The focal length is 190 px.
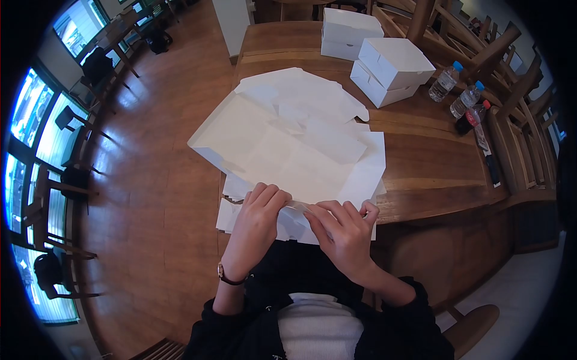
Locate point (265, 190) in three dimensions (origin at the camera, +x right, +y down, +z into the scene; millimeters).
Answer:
(-32, 11, 262)

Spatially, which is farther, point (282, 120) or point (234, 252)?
point (282, 120)

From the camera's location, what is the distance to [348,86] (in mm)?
424

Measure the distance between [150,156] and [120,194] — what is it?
0.489 meters

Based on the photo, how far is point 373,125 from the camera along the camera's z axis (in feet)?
1.279

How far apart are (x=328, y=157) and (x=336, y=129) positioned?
2.74 inches

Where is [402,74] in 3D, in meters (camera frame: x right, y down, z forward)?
(0.246, -0.235, 0.293)

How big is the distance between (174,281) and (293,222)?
3.860 feet

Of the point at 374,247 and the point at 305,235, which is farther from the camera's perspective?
the point at 374,247

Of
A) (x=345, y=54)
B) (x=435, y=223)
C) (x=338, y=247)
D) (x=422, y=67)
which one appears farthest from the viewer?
(x=435, y=223)

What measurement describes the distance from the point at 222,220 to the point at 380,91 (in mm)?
450

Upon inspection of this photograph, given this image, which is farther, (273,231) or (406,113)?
(406,113)

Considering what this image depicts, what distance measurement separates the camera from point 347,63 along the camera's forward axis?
46.4 centimetres

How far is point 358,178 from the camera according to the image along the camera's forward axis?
330 millimetres

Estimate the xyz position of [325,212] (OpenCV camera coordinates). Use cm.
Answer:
(5.0, 4.1, 24.9)

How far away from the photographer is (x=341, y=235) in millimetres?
228

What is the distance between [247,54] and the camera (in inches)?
19.02

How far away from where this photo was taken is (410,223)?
2.400 ft

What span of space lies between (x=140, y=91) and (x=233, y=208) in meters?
2.533

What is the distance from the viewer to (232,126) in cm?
36.8

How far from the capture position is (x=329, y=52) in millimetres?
453

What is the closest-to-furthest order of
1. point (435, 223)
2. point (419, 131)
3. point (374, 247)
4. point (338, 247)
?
1. point (338, 247)
2. point (419, 131)
3. point (374, 247)
4. point (435, 223)

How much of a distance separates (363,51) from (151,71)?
9.186 feet
